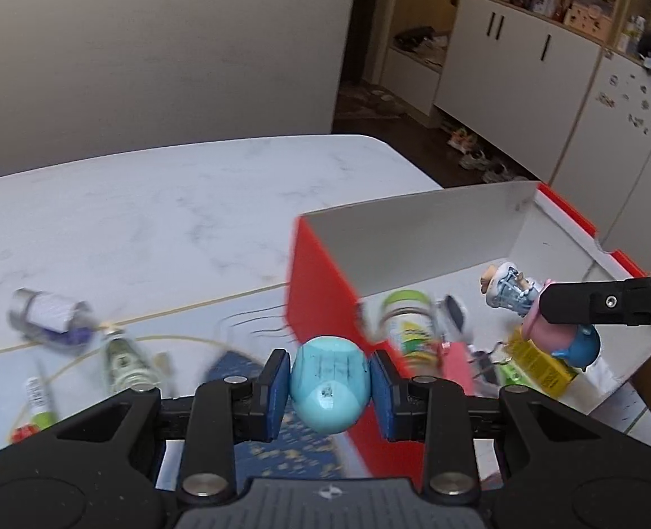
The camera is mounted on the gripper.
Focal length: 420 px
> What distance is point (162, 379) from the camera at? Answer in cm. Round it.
approx. 28 centimetres
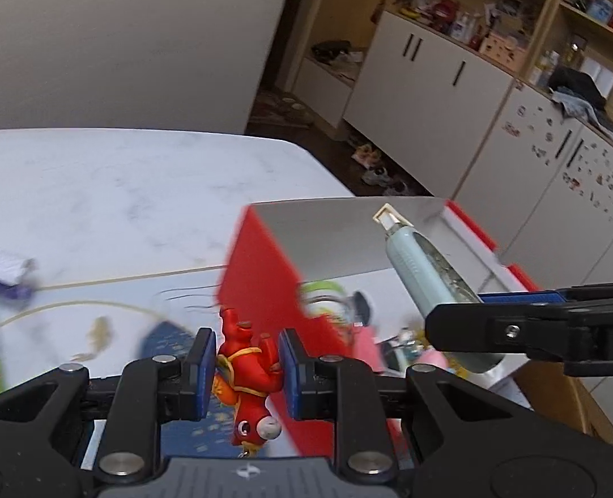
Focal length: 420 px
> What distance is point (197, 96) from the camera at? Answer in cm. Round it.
approx. 126 centimetres
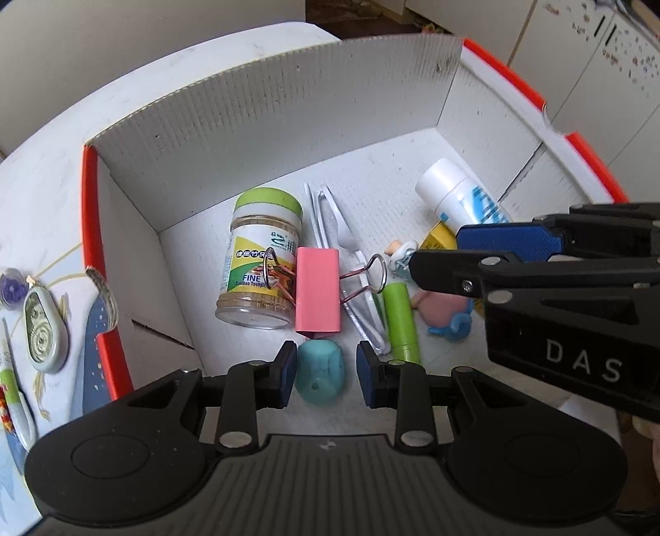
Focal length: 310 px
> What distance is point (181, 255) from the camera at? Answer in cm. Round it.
approx. 21 centimetres
